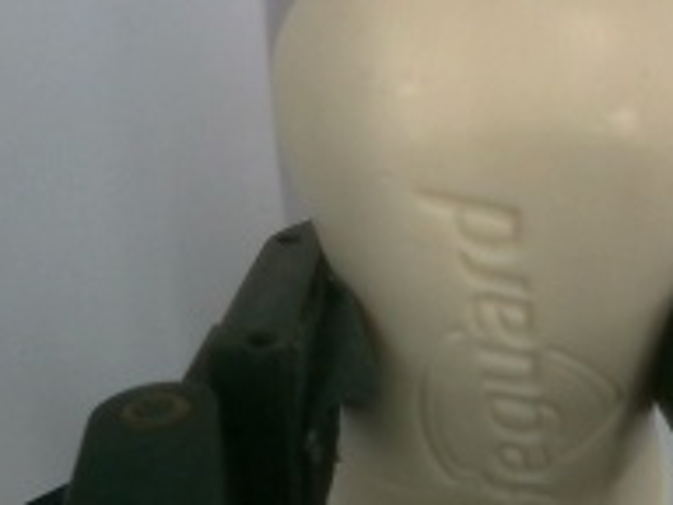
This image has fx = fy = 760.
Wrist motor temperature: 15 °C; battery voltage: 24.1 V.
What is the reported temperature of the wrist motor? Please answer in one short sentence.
The wrist motor temperature is 15 °C.
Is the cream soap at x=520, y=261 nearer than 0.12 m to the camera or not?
yep
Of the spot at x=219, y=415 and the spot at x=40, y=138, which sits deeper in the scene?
the spot at x=40, y=138
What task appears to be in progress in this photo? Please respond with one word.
Grasping
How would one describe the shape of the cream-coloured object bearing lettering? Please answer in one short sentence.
It has a smooth, rounded outline that narrows to a waist.
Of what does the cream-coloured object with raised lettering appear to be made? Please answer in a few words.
Solid soap
